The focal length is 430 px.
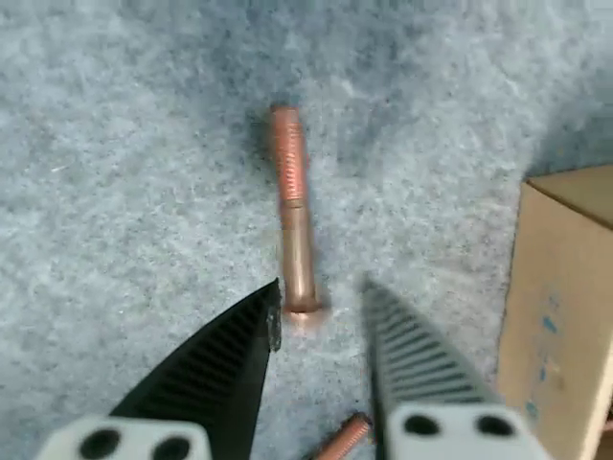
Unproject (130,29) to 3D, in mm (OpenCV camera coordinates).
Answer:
(-47, -54, 116)

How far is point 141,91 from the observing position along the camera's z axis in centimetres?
12.3

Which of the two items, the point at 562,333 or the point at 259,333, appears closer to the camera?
the point at 259,333

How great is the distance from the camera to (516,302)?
170mm

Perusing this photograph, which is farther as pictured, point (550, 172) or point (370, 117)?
point (550, 172)

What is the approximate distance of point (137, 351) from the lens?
0.158 meters

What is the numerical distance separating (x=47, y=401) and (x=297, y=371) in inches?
3.68

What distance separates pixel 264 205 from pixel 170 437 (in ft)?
0.273

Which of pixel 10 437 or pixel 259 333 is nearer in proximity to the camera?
pixel 259 333

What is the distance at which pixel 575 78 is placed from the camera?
144mm

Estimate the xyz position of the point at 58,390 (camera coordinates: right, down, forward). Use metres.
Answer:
(-0.091, 0.059, 0.159)

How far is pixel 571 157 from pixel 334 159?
0.288 ft

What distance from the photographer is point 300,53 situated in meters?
0.126

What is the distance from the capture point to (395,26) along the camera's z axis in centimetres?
12.8

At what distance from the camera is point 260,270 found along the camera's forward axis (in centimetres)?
15.3

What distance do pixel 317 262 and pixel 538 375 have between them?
0.308ft

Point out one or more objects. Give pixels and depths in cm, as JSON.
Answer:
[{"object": "bolt", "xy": [290, 191], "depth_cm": 13.9}, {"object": "worktop", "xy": [116, 191], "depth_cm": 13.3}]

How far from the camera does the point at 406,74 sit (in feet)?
0.439
